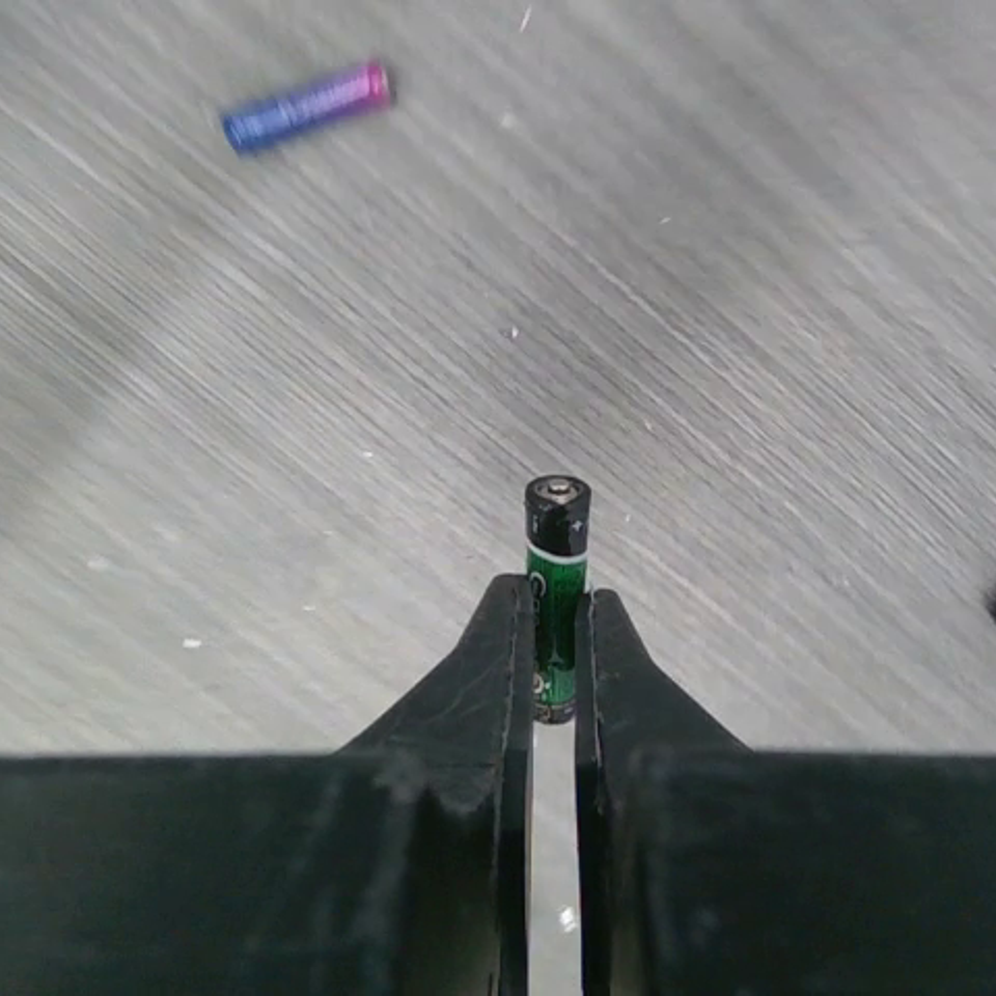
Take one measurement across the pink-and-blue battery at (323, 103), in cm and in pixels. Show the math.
True span: about 4.4 cm
Opposite edges: (228, 136), (389, 81)
Span in pixels = sqrt((389 - 228)^2 + (136 - 81)^2) = 170 px
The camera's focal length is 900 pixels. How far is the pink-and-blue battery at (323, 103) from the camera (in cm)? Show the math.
Depth = focal length * true span / span in pixels = 900 * 4.4 / 170 = 23.3 cm
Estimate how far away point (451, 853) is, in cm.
4.6
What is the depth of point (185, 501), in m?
0.25
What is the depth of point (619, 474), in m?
0.25
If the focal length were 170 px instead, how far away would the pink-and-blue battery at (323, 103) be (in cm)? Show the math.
Depth = focal length * true span / span in pixels = 170 * 4.4 / 170 = 4.4 cm
